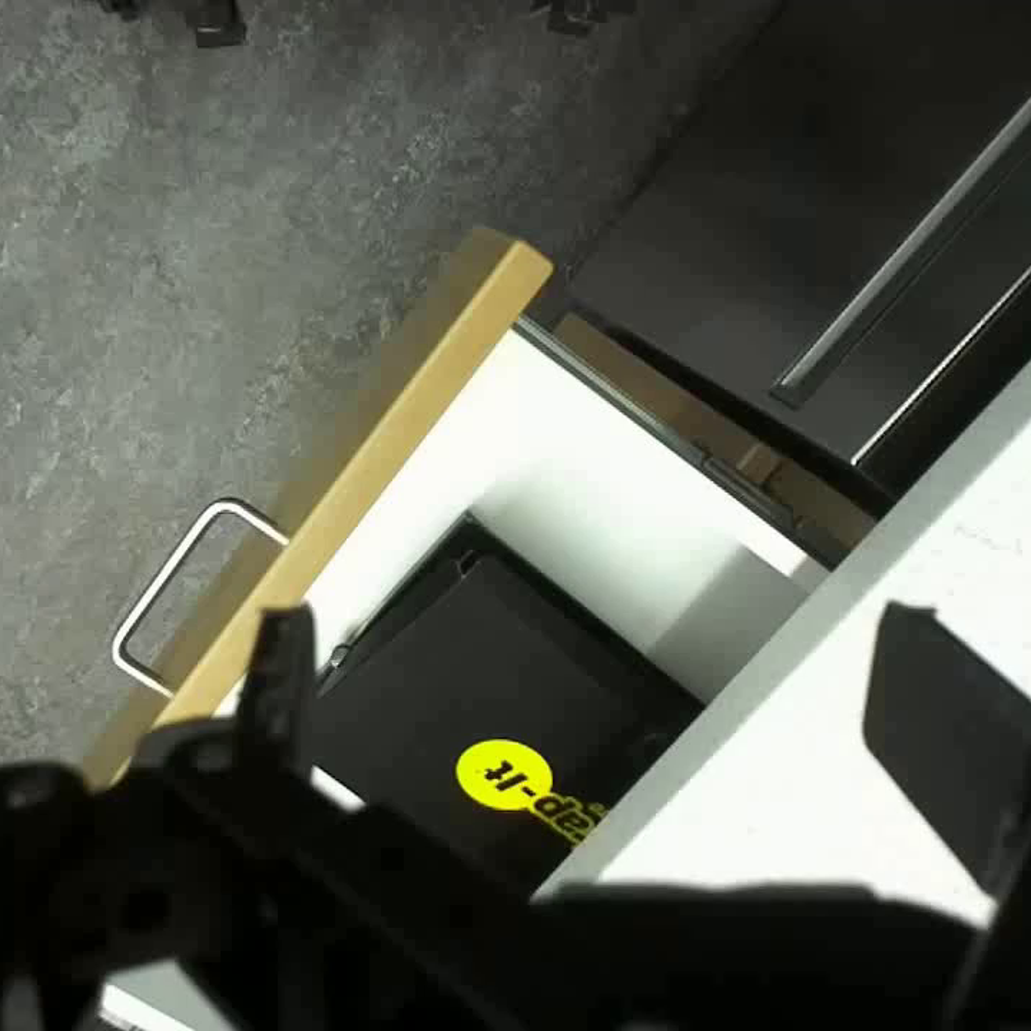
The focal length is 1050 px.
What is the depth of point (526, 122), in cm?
116.0
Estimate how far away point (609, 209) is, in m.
1.192
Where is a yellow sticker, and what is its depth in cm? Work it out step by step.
Pixel: (504, 775)
Endpoints: (456, 774), (552, 774)
Apparent span = 552 - 456 = 96 px
Real span ~ 4.9 cm
Depth = focal length * real span / apparent span = 1050 * 4.9 / 96 = 53.6 cm
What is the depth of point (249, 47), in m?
1.131
